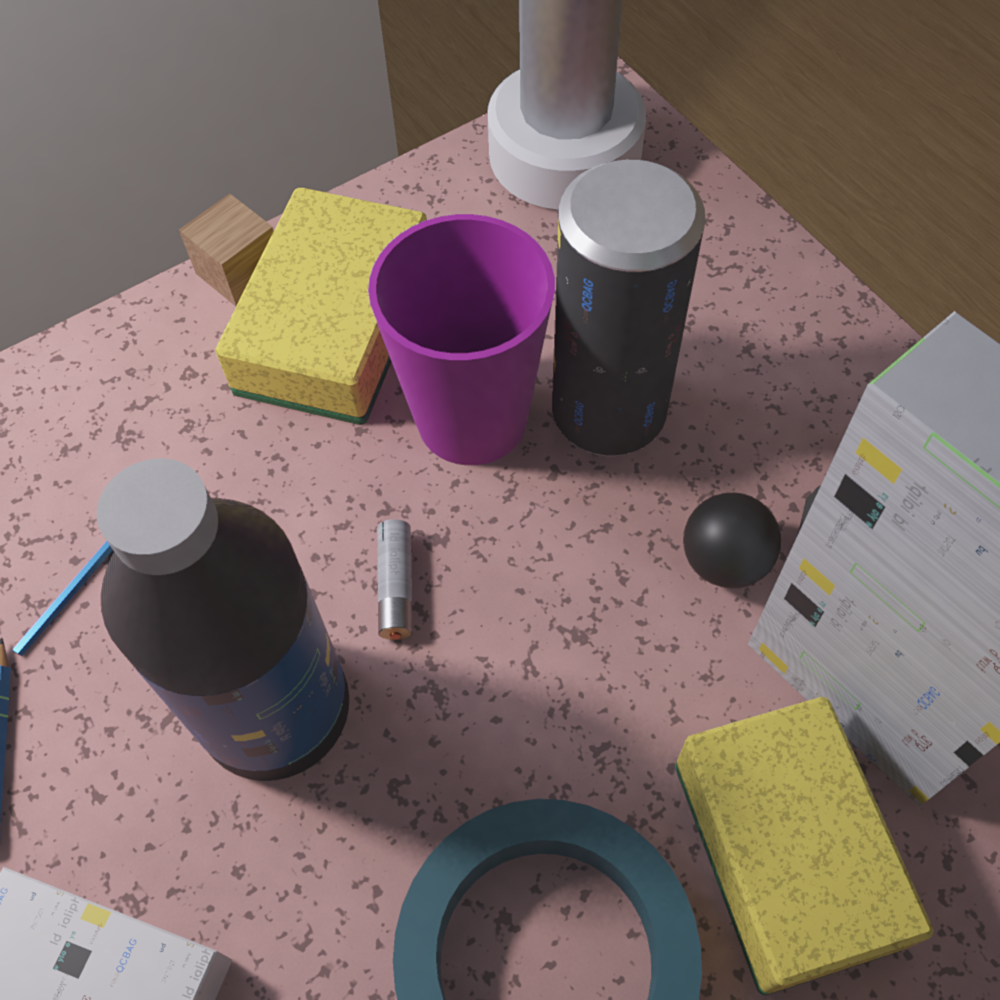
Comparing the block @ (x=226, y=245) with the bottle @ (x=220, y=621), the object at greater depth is the block.
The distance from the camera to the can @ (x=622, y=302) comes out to 0.408 metres.
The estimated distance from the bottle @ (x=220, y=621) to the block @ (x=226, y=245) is 0.260 metres.
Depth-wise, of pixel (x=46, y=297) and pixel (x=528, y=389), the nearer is pixel (x=528, y=389).
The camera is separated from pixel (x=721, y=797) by 0.396 metres.
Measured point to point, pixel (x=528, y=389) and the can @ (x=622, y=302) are 0.074 metres apart.
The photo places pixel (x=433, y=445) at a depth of 0.500 metres.
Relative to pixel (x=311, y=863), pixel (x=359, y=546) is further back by 0.065 metres.
